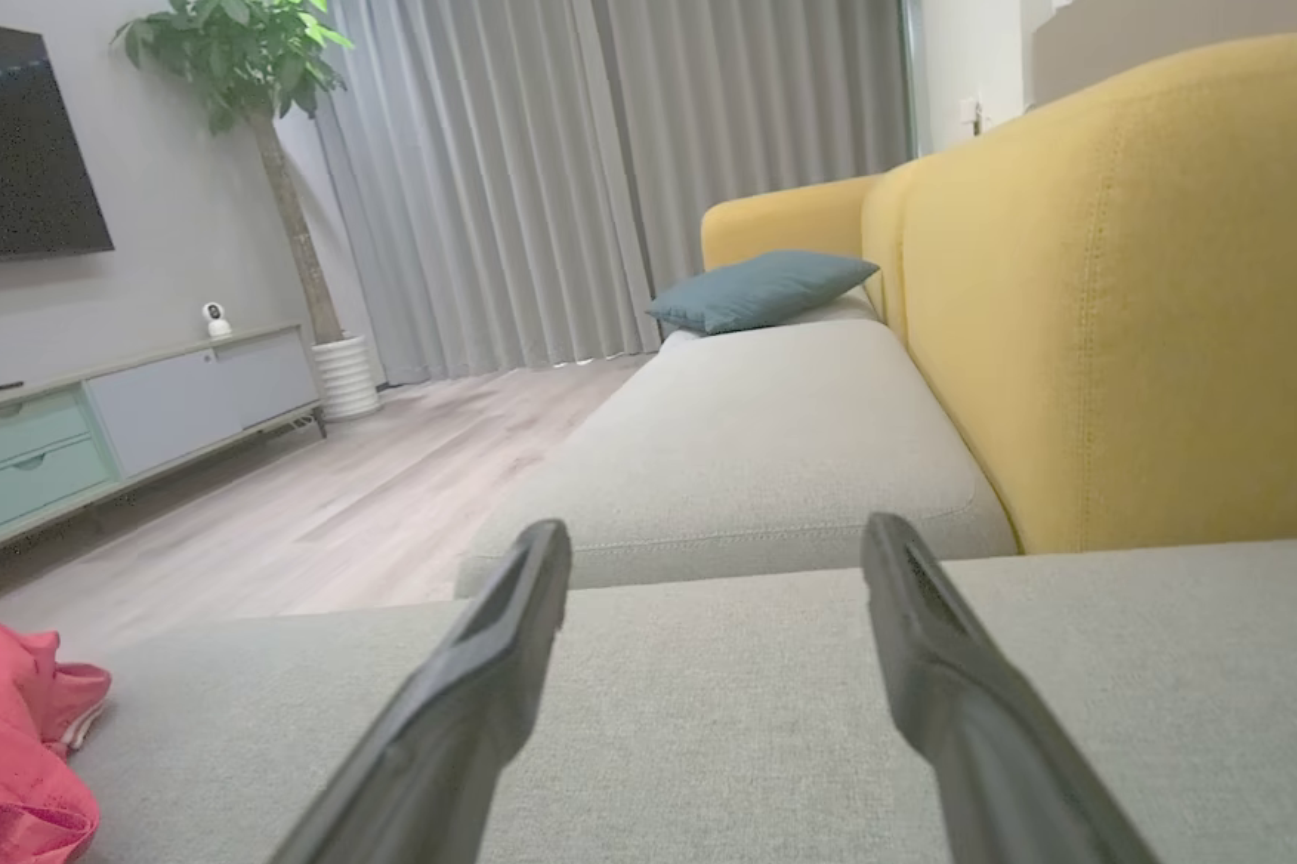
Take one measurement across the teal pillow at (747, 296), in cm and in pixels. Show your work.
True size ≈ 50.1 cm
Edges: (667, 322), (859, 260)
Size in pixels = √((859 - 667)² + (322 - 260)²) = 202 px
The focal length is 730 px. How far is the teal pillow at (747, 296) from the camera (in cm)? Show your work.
Depth = focal length × true size / size in pixels = 730 × 50.1 / 202 = 181.1 cm
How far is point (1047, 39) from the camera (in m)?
1.462
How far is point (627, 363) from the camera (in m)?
3.686
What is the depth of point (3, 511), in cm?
186.3
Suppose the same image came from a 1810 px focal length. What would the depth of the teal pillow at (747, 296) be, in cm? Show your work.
Depth = focal length × true size / size in pixels = 1810 × 50.1 / 202 = 448.9 cm
